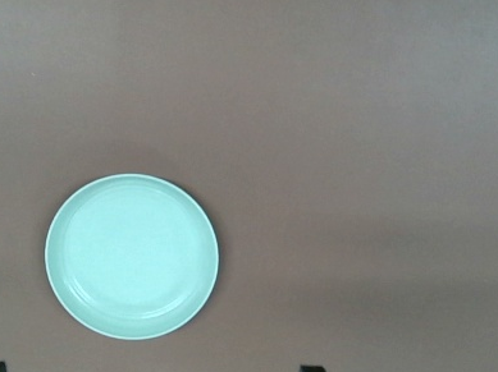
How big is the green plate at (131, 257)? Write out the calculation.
Physical span ≈ 20.0 cm
Edge pixels: (45, 256), (219, 256)
Apparent span = 219 - 45 = 174 px
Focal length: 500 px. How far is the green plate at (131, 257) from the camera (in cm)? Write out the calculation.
Depth = focal length * physical span / apparent span = 500 * 20.0 / 174 = 57.5 cm
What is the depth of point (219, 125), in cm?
56.1
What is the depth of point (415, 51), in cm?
54.1
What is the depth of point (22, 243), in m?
0.59
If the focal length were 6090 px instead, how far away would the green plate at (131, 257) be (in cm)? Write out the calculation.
Depth = focal length * physical span / apparent span = 6090 * 20.0 / 174 = 700.0 cm
